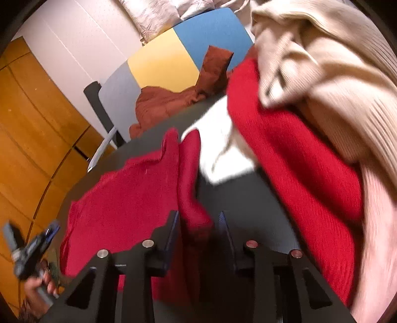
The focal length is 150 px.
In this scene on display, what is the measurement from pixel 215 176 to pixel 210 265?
10.6cm

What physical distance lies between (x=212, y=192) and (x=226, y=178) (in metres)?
0.026

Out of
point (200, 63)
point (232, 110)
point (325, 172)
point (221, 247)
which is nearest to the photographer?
point (325, 172)

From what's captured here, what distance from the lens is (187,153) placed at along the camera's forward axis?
0.208 meters

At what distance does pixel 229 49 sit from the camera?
25.32 inches

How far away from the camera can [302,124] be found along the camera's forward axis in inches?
4.26

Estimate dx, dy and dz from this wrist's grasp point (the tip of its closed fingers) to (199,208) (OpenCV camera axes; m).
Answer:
(0.001, 0.003, 0.037)

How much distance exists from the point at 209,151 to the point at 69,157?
56.27 inches

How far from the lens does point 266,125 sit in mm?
139

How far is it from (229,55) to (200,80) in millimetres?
114

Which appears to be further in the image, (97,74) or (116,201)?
(97,74)

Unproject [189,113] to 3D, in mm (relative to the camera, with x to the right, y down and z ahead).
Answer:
(-21, -160, 386)

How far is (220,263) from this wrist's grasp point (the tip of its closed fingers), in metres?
0.058

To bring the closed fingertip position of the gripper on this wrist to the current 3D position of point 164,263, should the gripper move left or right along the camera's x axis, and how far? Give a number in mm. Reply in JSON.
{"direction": "left", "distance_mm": 18}

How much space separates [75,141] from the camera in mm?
1102

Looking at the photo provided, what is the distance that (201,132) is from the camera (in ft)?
0.830

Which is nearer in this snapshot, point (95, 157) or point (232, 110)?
point (232, 110)

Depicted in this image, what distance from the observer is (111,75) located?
2.683ft

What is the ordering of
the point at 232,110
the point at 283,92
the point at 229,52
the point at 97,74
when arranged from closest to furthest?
the point at 283,92 < the point at 232,110 < the point at 229,52 < the point at 97,74

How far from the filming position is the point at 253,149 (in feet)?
0.522

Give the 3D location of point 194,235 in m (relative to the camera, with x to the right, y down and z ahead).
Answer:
(-0.004, 0.065, 0.151)

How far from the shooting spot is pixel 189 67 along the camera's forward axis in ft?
2.417

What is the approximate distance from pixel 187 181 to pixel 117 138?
1.238 m

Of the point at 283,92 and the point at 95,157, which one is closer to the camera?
the point at 283,92

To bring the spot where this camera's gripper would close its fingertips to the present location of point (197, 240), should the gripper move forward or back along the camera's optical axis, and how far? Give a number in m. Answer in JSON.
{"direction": "forward", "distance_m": 0.022}

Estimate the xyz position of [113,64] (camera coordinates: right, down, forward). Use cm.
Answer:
(-70.3, -90.5, 87.5)

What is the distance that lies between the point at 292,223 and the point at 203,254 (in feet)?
0.318
